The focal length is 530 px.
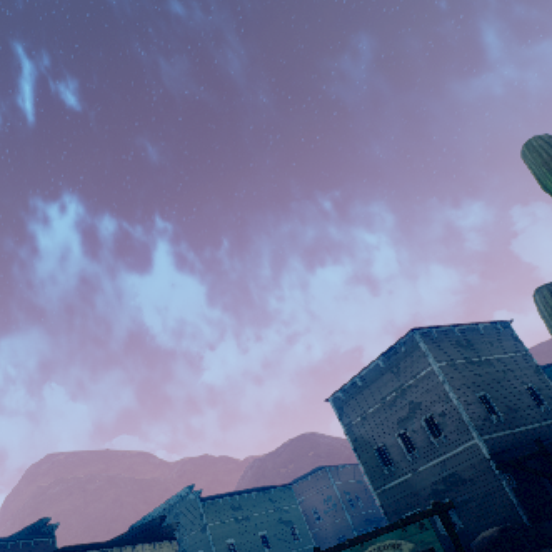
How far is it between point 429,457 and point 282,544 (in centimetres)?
2777

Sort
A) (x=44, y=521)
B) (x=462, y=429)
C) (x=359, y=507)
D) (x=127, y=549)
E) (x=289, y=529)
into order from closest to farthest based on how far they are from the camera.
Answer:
(x=462, y=429) < (x=127, y=549) < (x=44, y=521) < (x=289, y=529) < (x=359, y=507)

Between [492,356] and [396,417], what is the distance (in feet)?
20.5

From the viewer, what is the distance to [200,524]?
4637 cm

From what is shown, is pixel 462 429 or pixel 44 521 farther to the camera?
pixel 44 521

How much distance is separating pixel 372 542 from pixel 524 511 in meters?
16.5

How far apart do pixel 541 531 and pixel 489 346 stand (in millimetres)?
10337

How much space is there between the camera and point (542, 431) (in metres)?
29.2

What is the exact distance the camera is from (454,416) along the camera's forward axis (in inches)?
1085

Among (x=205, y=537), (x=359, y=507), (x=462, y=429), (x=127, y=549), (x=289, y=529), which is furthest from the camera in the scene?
(x=359, y=507)

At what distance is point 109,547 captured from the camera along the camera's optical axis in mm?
28964

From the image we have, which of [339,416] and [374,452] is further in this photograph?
[339,416]

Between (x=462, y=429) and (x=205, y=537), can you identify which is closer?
(x=462, y=429)

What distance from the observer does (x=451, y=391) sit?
27.7 m

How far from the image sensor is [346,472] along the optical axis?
69.6m

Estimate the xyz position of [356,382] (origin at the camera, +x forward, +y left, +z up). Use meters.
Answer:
(32.74, -4.52, -6.58)

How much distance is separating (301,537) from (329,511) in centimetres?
1452

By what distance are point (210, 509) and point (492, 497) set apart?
2883 centimetres

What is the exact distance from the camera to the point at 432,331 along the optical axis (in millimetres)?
30029

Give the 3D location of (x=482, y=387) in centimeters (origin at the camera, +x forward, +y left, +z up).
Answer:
(2915, -1027, -594)

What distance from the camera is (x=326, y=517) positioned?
6551 centimetres

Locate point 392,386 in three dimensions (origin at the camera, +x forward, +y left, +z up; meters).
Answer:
(30.56, -6.16, -6.27)

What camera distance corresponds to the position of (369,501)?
229 feet
